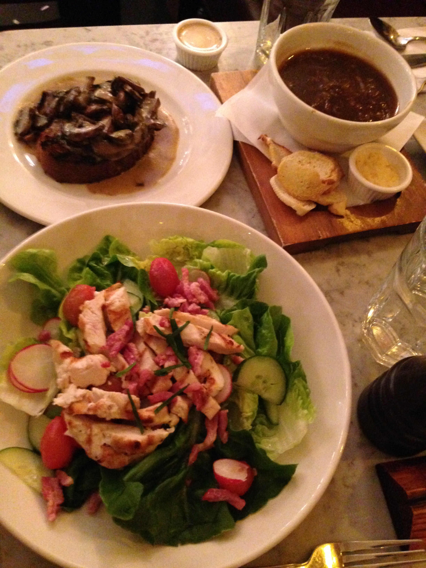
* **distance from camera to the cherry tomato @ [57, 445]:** 0.394 m
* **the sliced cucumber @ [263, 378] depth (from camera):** 0.428 m
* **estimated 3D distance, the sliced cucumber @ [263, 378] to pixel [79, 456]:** 0.142 m
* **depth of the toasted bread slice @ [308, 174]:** 0.553 m
